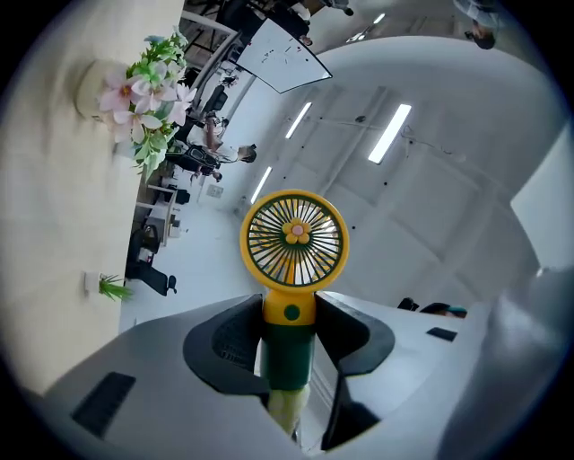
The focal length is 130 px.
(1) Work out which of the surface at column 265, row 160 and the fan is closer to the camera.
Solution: the fan
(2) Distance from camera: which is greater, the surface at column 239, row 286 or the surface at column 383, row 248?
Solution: the surface at column 239, row 286
